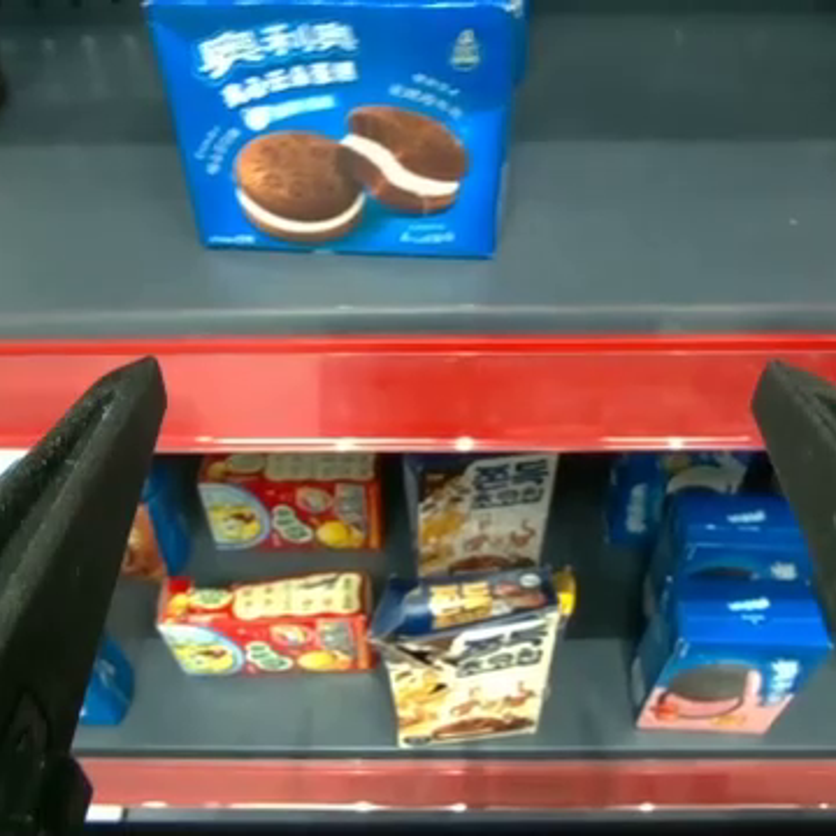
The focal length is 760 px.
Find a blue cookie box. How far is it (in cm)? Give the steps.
Position in the image: (333, 121)
Opposite edges: (175, 128), (507, 128)
Size in the image = 507 - 175 = 332 px
Physical size ≈ 10.9 cm
Distance from the camera = focal length × physical size / size in the image = 760 × 10.9 / 332 = 25.0 cm
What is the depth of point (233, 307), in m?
0.26
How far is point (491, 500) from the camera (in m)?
0.57
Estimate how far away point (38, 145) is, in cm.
34.4
